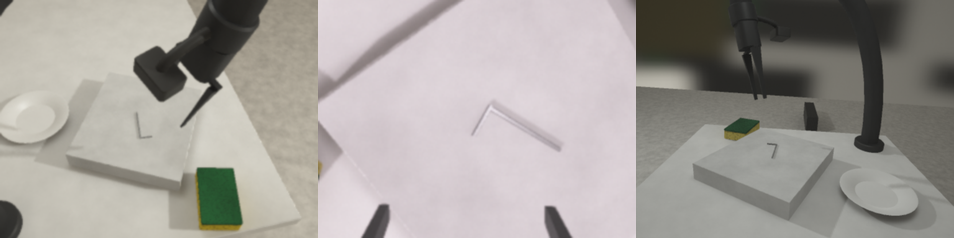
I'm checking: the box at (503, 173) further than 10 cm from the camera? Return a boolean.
true
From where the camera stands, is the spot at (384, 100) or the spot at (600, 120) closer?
the spot at (384, 100)
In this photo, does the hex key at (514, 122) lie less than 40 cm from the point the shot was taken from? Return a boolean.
true
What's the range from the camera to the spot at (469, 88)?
about 26.8 cm
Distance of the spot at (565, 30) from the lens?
about 28.5 cm
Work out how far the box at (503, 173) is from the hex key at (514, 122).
about 4.1 cm
